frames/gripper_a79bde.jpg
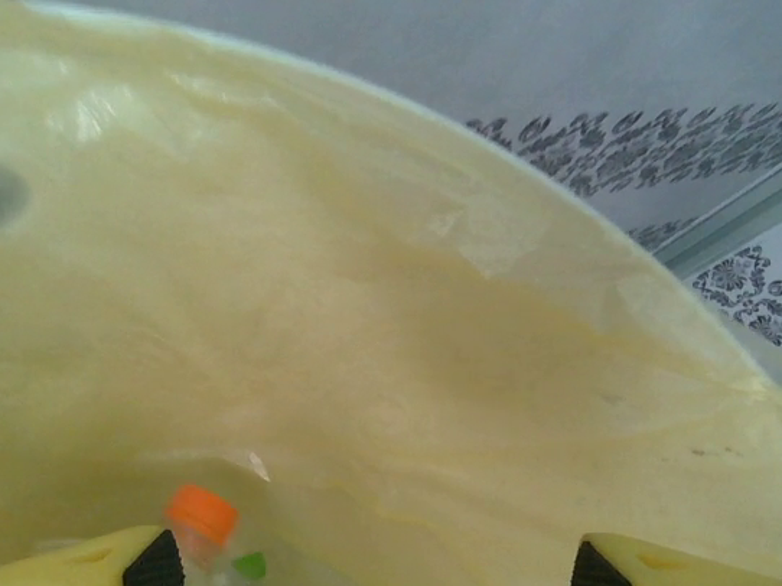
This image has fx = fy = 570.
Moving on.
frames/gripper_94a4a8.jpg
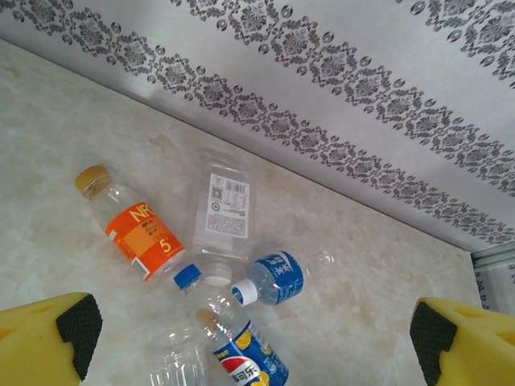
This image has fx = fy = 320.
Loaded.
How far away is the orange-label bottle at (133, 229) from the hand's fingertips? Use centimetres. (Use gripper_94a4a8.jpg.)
29.0
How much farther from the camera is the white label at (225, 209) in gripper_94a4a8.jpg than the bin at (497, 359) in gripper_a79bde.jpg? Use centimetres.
27.5
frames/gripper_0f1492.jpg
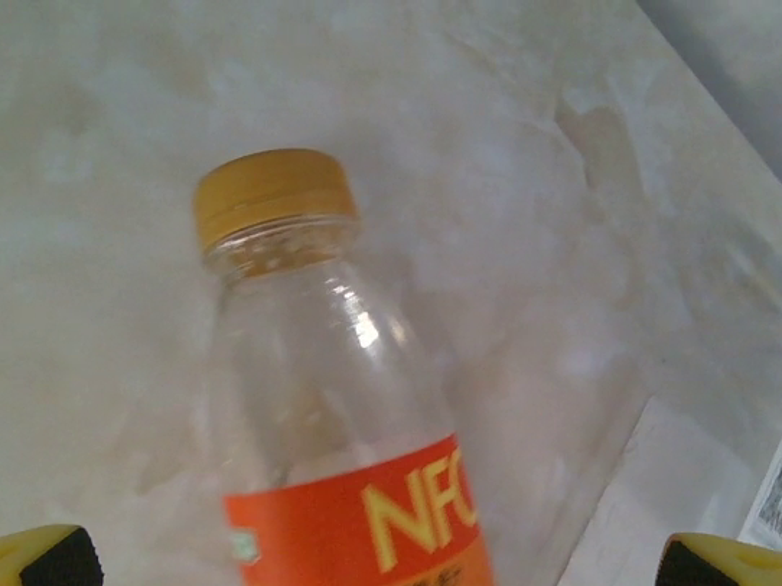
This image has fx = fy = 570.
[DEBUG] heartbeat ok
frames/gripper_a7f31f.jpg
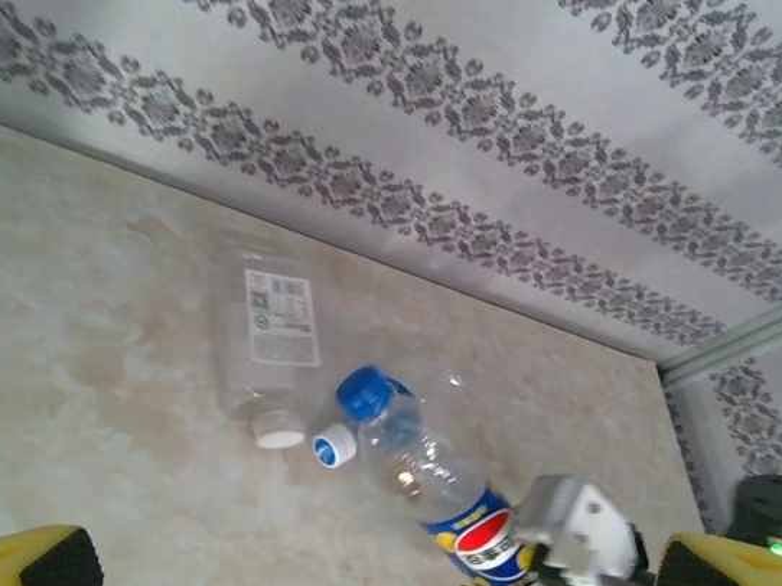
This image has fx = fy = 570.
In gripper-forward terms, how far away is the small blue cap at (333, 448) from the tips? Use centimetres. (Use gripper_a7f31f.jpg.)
30.2
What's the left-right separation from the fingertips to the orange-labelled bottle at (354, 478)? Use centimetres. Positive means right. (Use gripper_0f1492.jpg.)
-0.4
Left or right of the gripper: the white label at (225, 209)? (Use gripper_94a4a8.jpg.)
left
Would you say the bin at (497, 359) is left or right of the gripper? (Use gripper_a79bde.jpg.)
right
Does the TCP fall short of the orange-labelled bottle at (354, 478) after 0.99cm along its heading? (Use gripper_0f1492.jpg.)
Yes
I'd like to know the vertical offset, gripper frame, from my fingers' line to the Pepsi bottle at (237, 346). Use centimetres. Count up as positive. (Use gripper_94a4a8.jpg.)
-23.1
